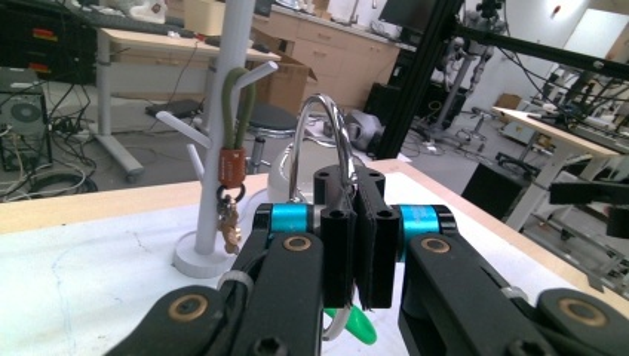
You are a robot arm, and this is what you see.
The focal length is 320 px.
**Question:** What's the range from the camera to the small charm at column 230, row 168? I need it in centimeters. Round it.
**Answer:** 27

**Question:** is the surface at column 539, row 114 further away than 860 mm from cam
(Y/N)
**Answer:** Y.

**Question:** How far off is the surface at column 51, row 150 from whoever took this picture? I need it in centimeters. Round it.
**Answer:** 135

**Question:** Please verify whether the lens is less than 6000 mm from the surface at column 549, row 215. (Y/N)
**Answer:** Y.

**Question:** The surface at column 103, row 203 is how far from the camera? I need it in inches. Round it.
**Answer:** 15

